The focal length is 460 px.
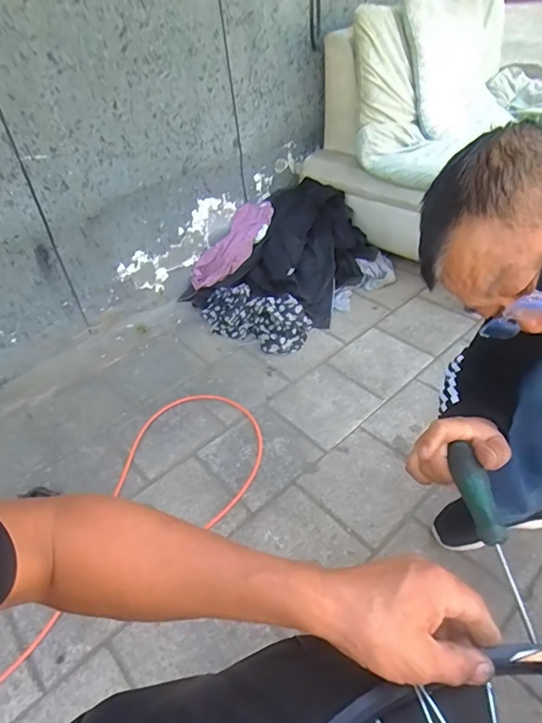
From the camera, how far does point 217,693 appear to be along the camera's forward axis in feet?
1.318

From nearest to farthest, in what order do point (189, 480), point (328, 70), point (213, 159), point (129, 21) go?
point (189, 480) → point (129, 21) → point (213, 159) → point (328, 70)

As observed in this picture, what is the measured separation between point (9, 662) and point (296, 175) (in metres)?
1.727

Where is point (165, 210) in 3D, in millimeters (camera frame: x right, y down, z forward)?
(-337, -481, 1458)

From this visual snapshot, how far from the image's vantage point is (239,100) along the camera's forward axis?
62.72 inches

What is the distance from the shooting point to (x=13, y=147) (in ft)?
3.721

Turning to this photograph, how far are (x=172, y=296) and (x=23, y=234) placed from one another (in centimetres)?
49.1

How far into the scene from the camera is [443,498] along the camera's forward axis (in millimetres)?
1007

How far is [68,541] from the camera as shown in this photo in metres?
0.339

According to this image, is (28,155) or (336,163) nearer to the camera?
(28,155)

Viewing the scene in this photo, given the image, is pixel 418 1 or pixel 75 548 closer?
pixel 75 548

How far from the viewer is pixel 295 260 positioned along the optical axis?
1.540m

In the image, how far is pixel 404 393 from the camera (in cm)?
124.9

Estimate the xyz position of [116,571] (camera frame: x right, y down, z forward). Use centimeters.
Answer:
(-11.4, 15.6, 33.7)

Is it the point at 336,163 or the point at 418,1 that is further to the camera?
the point at 418,1

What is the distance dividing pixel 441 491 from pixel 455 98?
1821 millimetres

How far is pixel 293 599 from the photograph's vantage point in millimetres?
325

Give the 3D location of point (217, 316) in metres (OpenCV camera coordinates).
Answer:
(-0.174, -0.148, 1.489)

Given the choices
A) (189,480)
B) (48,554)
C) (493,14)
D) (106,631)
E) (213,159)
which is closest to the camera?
(48,554)

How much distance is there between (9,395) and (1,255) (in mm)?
415

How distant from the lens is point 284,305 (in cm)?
147.4

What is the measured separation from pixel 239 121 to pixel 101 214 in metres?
0.623

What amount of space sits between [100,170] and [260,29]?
93.4 centimetres
